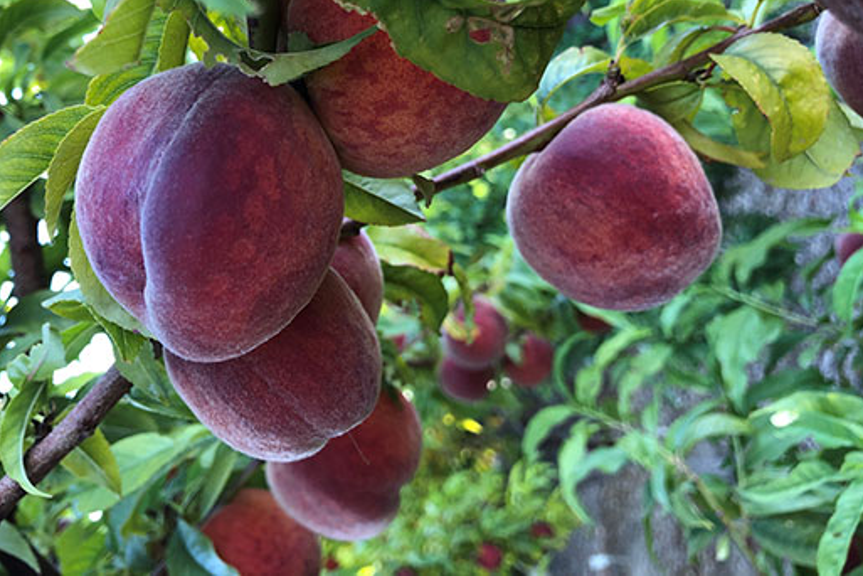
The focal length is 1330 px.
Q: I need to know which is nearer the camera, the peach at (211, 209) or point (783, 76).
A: peach at (211, 209)
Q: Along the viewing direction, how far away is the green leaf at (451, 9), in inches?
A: 13.0
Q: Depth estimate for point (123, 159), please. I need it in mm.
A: 348
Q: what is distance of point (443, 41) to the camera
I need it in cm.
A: 33.1
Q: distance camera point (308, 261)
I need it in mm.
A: 347
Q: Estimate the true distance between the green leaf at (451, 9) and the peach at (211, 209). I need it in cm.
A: 7.8
